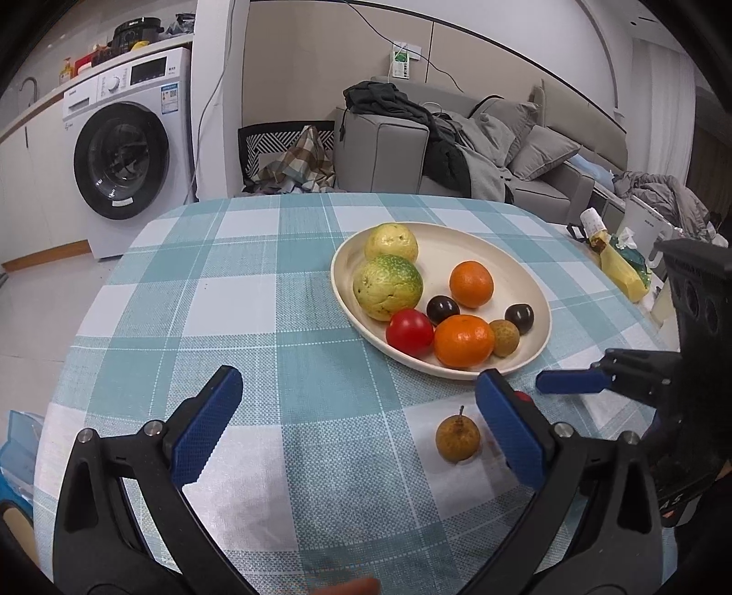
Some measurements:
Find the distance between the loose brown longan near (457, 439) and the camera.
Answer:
Its depth is about 12.4 cm.
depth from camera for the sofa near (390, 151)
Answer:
Its depth is about 82.7 cm.
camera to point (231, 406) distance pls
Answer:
Maybe 9.6 cm.
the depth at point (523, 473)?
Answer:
Estimated at 6.0 cm.
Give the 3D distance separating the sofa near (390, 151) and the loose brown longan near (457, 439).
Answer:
Just about 87.4 cm.
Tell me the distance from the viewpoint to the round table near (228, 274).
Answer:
The round table near (228, 274) sits about 24.5 cm away.
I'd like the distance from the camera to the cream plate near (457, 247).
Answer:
Around 29.8 cm.
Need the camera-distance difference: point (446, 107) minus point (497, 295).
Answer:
About 110.1 cm further away.
